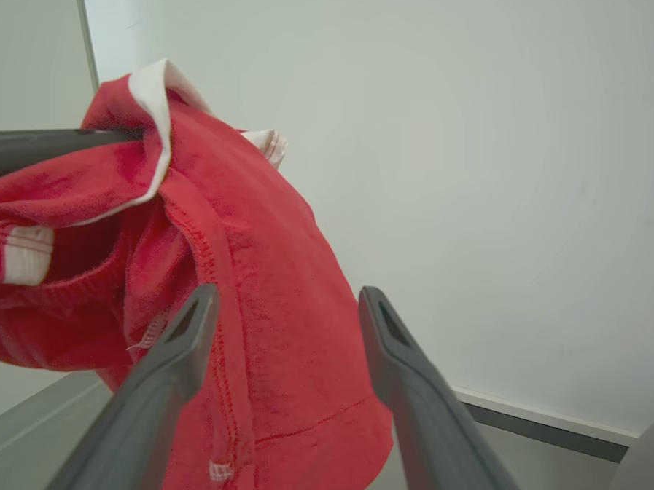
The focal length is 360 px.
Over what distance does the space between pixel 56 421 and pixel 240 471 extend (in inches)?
35.32

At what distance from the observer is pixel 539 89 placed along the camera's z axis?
551 millimetres

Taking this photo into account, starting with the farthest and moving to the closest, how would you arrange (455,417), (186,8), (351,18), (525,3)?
1. (186,8)
2. (351,18)
3. (525,3)
4. (455,417)

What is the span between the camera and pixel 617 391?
62.3cm

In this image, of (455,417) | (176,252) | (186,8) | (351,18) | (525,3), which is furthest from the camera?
(186,8)

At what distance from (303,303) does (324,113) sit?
596 millimetres

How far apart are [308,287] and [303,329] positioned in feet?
0.064

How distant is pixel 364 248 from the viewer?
0.738 m

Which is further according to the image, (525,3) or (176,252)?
(525,3)

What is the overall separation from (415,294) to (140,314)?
64.0 centimetres

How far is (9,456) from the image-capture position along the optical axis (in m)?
0.631

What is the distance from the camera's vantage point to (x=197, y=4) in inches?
28.44

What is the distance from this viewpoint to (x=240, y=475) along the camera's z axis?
0.134 m

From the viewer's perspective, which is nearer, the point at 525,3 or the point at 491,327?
the point at 525,3

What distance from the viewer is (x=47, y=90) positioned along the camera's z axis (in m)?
0.623

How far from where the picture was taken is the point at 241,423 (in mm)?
132

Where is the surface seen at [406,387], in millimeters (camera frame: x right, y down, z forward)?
(17, 31, 76)

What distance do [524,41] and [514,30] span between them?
22 mm

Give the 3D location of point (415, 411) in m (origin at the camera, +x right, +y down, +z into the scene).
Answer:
(0.018, 0.033, 0.070)

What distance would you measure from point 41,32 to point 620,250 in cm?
99.6

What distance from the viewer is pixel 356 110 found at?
26.17 inches

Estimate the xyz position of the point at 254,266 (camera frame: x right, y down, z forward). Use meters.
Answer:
(-0.031, 0.009, 0.149)

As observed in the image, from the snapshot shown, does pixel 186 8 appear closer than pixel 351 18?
No
